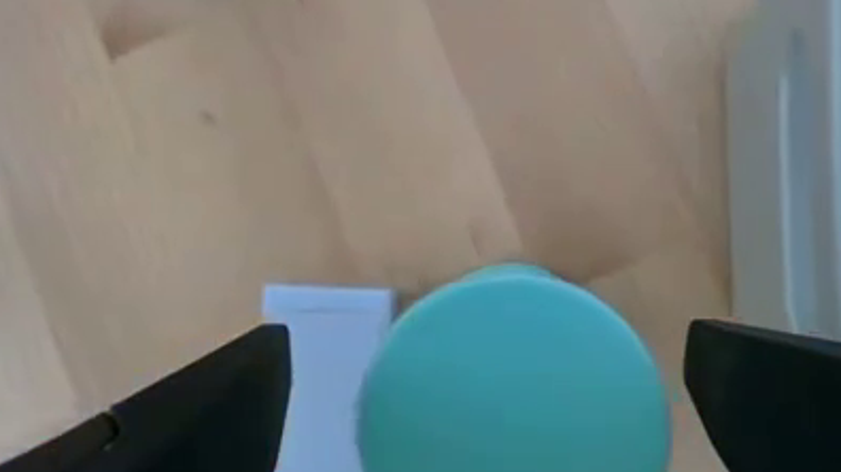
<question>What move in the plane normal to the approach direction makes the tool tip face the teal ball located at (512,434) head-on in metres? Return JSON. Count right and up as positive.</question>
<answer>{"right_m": 0.001, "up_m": -0.003}</answer>
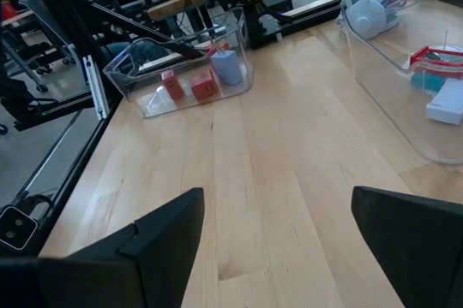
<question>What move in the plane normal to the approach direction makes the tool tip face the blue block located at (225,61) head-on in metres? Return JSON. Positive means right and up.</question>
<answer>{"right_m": -0.064, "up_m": 0.037}</answer>
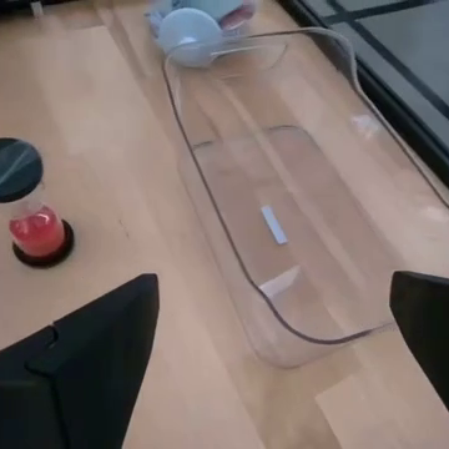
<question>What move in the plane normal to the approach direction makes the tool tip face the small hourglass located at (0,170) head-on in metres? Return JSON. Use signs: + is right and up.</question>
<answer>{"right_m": -0.157, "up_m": 0.001}</answer>
